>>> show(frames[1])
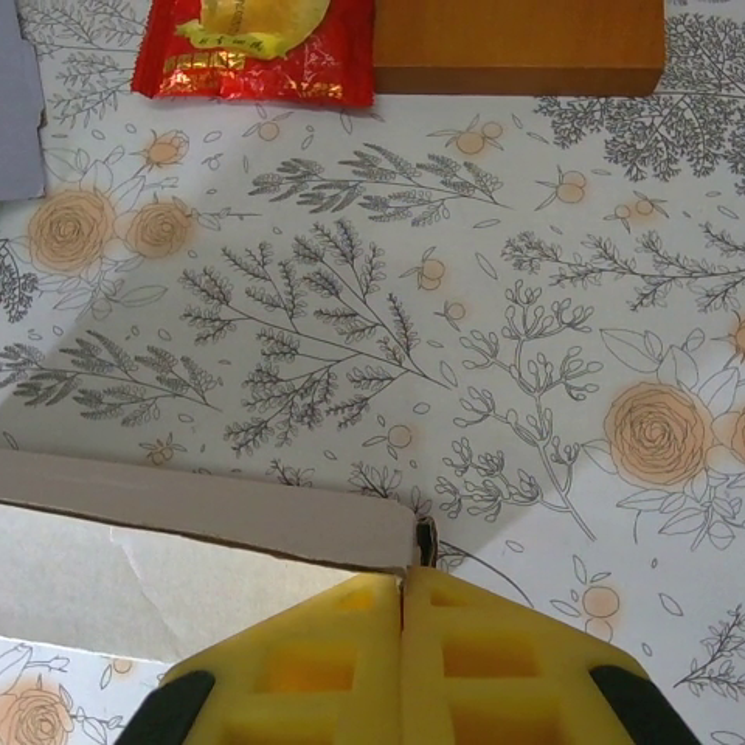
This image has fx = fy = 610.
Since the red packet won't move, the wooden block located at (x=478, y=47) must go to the left in the image to meet it.
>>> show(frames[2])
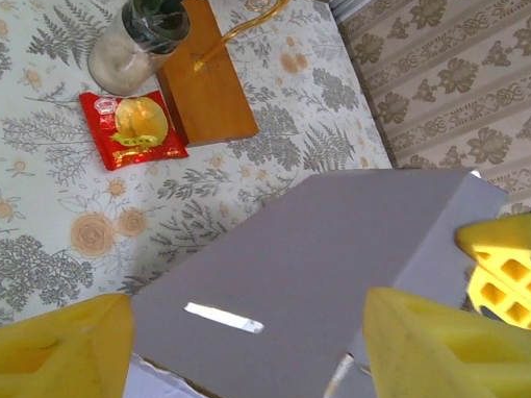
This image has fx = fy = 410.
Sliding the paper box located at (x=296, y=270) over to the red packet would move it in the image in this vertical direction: up.
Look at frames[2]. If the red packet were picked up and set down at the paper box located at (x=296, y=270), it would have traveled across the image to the right.
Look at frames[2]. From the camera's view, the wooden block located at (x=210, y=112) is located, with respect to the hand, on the left.
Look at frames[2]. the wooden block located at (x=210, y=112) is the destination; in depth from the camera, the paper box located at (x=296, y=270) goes farther
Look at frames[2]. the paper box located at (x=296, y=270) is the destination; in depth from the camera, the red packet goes closer
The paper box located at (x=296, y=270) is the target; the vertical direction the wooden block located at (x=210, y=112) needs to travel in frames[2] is down.
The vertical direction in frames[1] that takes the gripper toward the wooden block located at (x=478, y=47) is up.
